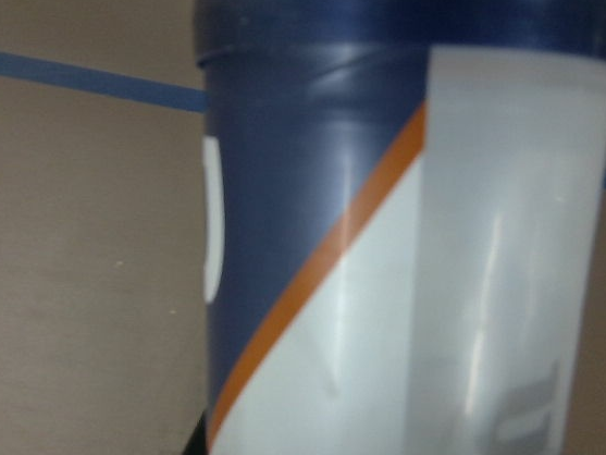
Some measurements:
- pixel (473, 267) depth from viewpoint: 91 mm
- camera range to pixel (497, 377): 99 mm
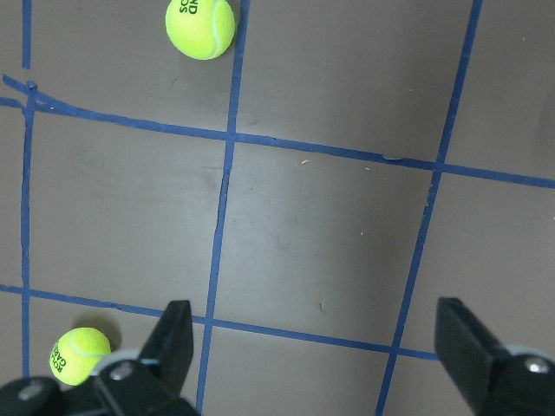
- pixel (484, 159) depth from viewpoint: 454 mm
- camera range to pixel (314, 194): 472 mm
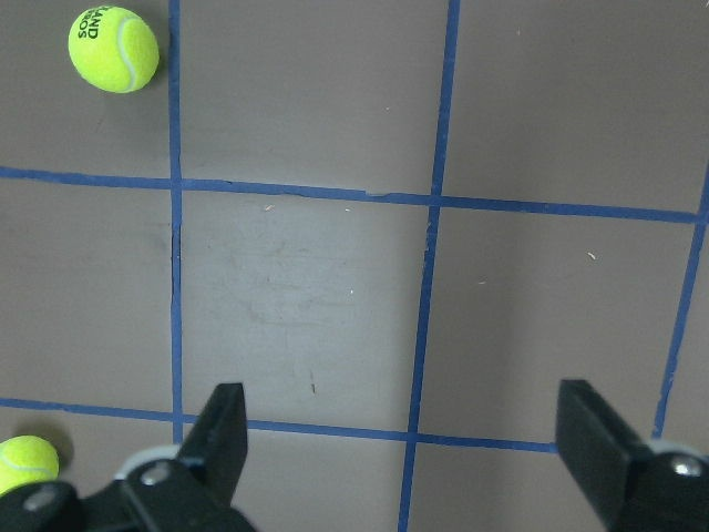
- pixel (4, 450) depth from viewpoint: 489 mm
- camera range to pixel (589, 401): 128 mm
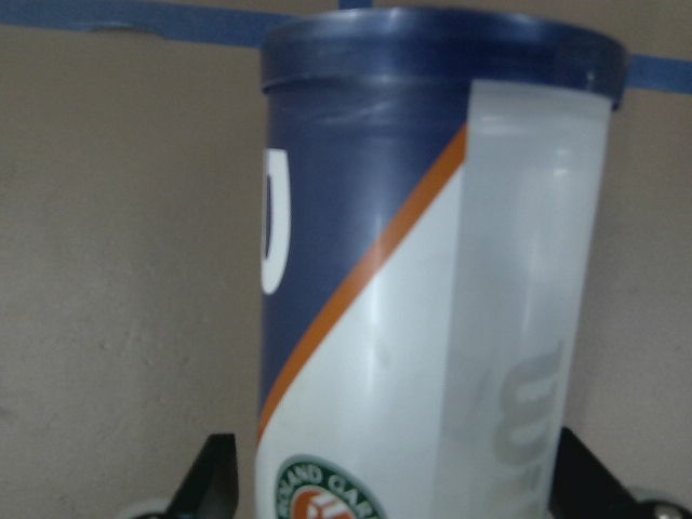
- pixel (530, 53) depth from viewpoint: 90 mm
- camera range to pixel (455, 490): 101 mm
